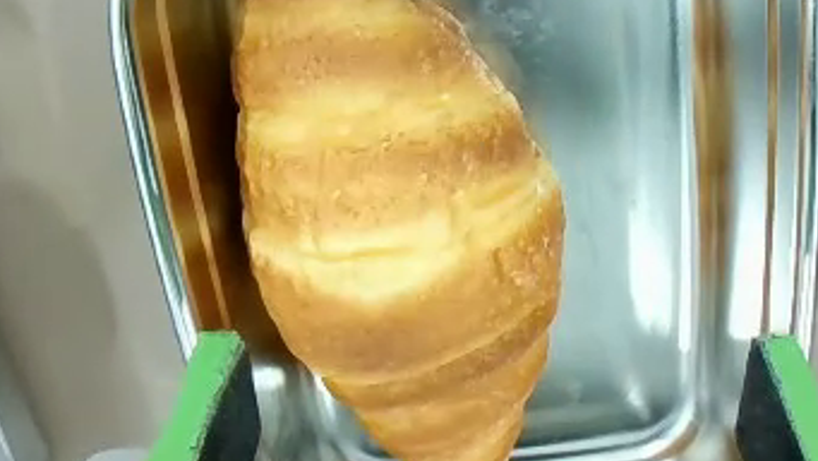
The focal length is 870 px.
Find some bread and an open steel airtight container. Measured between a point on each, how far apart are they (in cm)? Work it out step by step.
Bread: pixel (394, 200), depth ≈ 16.4 cm
Open steel airtight container: pixel (788, 20), depth ≈ 15.6 cm
Difference across the image ≈ 8.2 cm
Depth difference = 16.4 − 15.6 = 0.8 cm
Total distance = √(difference across the image² + depth difference²) = √(8.2² + 0.8²) = 8.2 cm
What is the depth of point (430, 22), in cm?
17.6
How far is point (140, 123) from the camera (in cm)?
14.8
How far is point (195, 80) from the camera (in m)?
0.167
